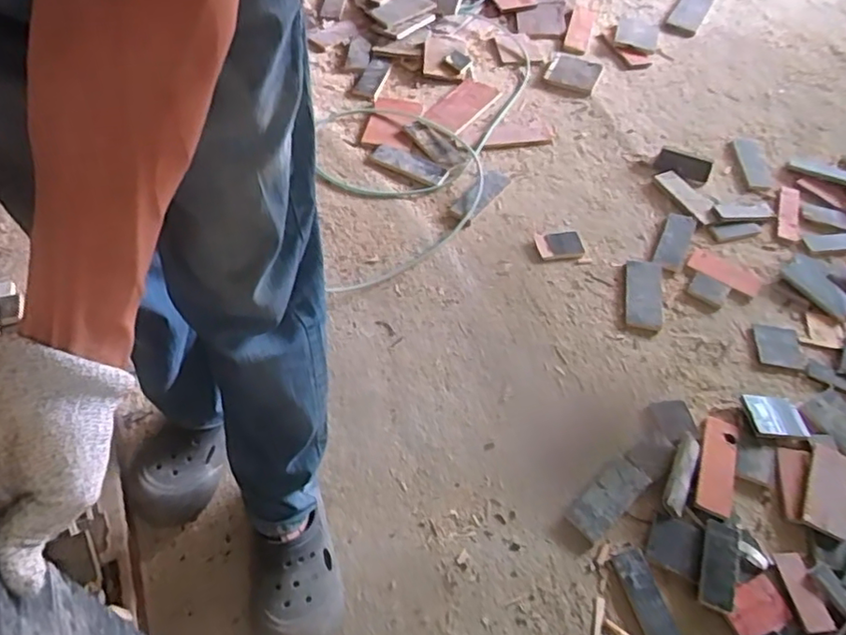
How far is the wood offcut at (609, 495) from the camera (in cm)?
97.5
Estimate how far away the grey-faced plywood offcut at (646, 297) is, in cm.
124.9
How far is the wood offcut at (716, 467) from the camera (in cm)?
100.3
